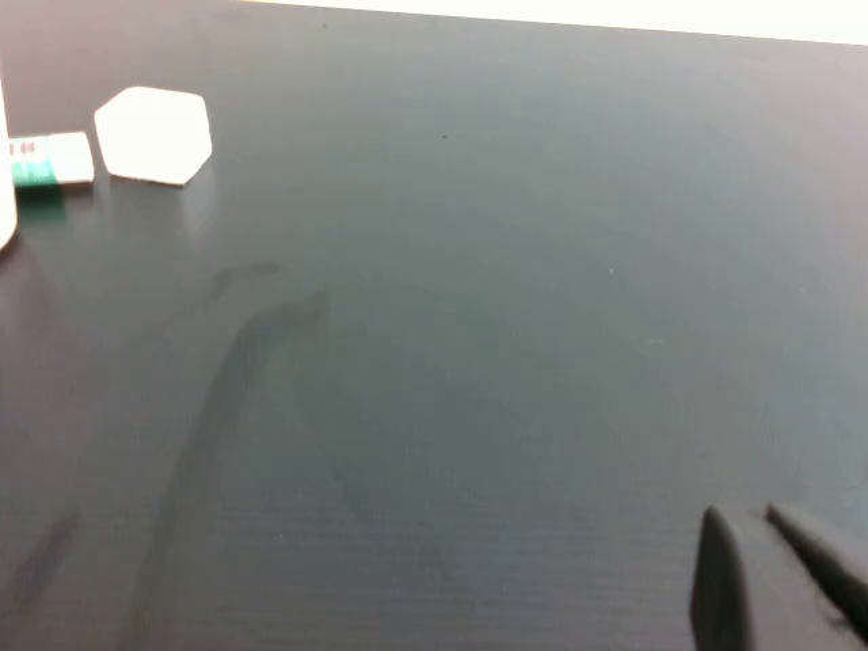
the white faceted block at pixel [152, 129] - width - 0.05 m
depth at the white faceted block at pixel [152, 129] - 0.37 m
